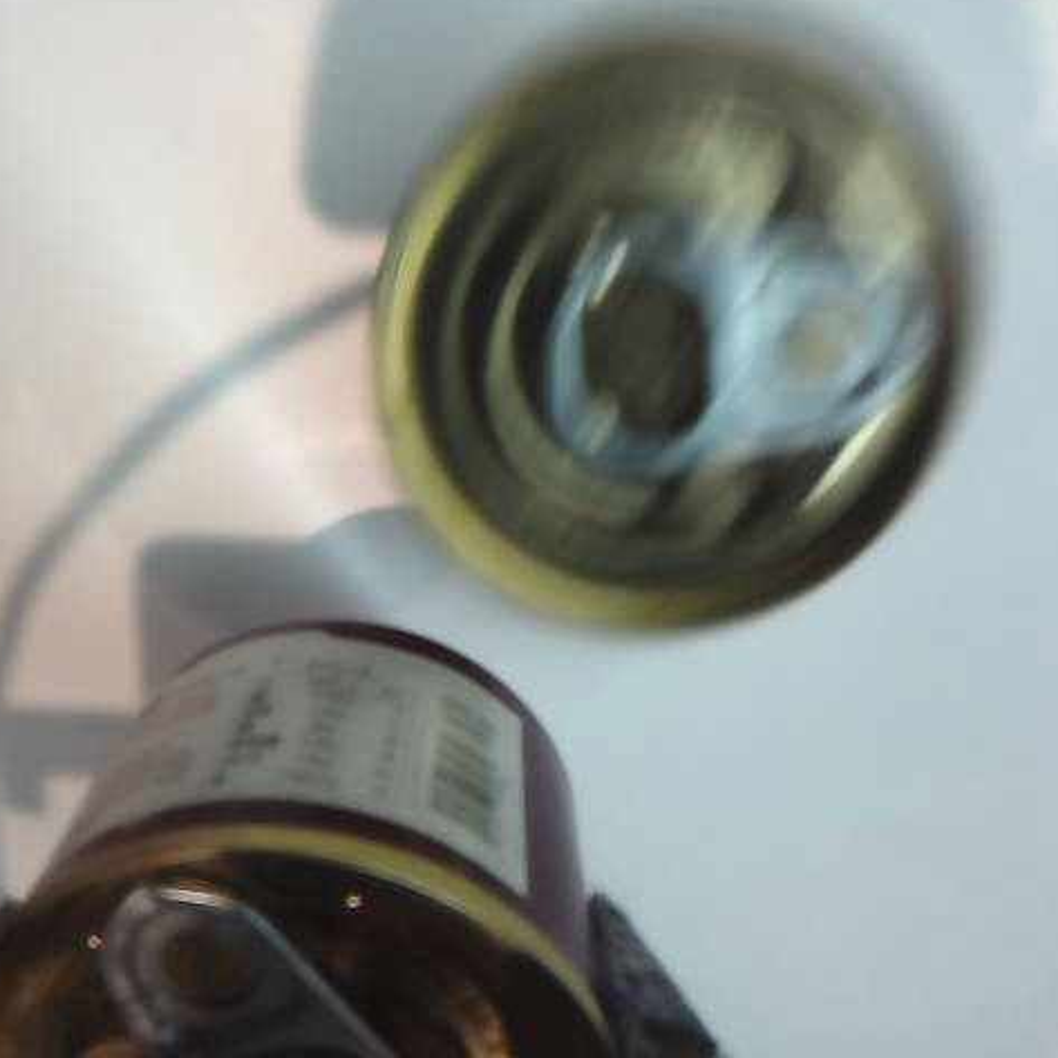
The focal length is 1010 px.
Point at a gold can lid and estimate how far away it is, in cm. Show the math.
Pixel: (669, 314)
Edges: (376, 329), (960, 329)
Apparent size = 960 - 376 = 584 px
Physical size ≈ 5.5 cm
Distance from the camera = focal length * physical size / apparent size = 1010 * 5.5 / 584 = 9.5 cm
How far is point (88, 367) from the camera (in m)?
0.141
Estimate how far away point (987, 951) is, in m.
0.155
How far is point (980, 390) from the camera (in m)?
0.128
